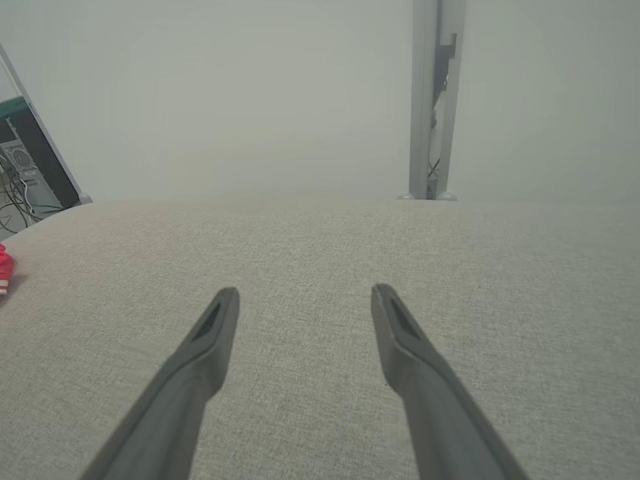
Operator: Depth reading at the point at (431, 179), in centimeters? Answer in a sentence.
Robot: Its depth is about 66cm.
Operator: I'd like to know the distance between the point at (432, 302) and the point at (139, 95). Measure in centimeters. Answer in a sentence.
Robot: My estimate is 79cm.
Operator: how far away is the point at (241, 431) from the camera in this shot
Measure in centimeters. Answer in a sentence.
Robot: I'd estimate 16cm.
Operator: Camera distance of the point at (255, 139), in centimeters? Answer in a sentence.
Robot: It's roughly 71cm from the lens.
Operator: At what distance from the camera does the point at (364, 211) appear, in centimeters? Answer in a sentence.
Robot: Its depth is about 37cm.
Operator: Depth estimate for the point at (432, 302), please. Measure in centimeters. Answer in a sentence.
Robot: The depth is 22cm.
